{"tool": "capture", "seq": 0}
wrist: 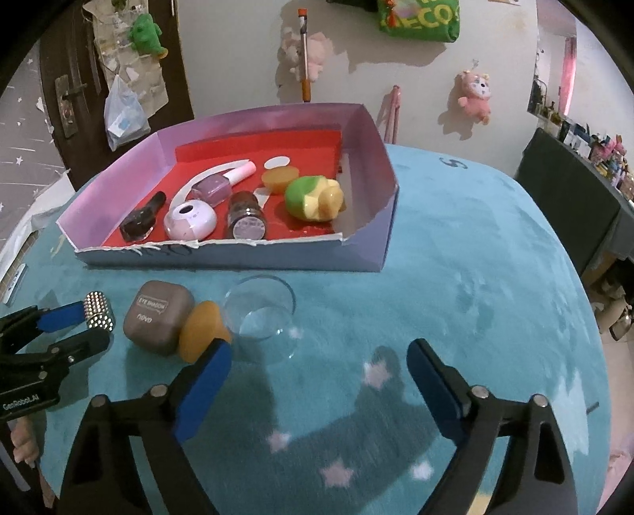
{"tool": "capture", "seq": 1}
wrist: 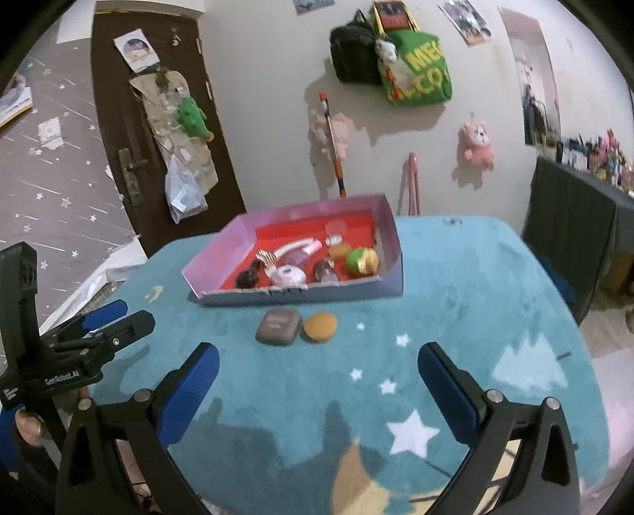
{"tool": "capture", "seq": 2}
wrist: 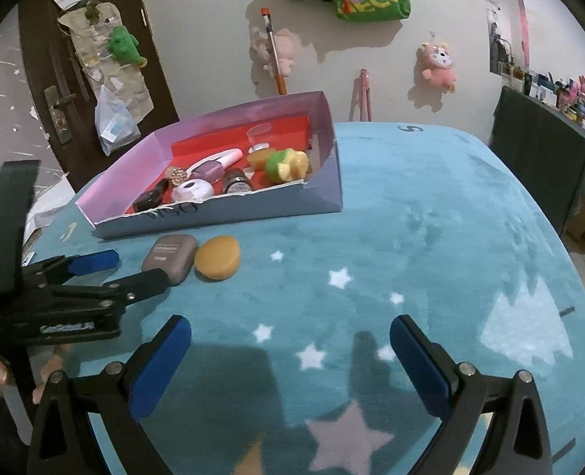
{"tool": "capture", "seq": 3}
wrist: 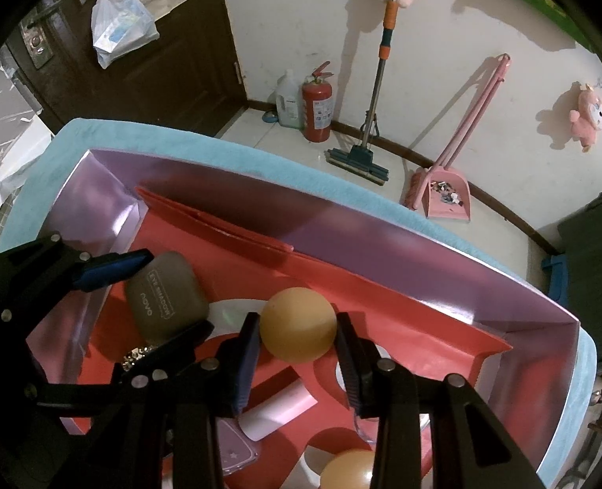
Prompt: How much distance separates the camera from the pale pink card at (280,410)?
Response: 10.0 centimetres.

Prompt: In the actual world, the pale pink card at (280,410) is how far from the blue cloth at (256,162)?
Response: 16.1 centimetres.

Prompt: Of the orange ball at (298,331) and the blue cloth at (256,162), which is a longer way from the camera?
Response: The blue cloth.

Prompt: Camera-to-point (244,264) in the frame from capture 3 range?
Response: 13.9 centimetres.

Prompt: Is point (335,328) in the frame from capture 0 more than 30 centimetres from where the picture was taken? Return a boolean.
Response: False

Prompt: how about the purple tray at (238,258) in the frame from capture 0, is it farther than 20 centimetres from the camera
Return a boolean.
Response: False

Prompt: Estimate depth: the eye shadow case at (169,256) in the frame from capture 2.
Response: 18.4 centimetres.

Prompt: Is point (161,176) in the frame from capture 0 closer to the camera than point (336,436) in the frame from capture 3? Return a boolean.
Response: False

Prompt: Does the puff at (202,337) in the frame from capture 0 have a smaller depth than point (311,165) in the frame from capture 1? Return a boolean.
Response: True

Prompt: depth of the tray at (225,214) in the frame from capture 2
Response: 21.5 centimetres.

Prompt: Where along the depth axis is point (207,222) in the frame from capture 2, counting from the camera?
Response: 22.7 centimetres.

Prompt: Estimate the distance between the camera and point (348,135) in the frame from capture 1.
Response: 107.5 centimetres.

